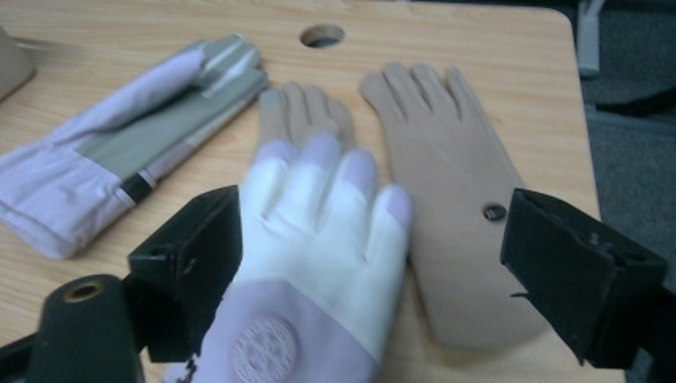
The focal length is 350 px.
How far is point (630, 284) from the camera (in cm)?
6.2
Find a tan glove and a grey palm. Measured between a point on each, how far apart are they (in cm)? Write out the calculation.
Tan glove: pixel (298, 109), depth ≈ 29.0 cm
Grey palm: pixel (120, 150), depth ≈ 25.8 cm
Gap across the image ≈ 13.6 cm
Depth gap = 29.0 − 25.8 = 3.2 cm
Distance = √(gap across the image² + depth gap²) = √(13.6² + 3.2²) = 14.0 cm
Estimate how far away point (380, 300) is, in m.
0.17
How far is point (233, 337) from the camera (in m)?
0.15
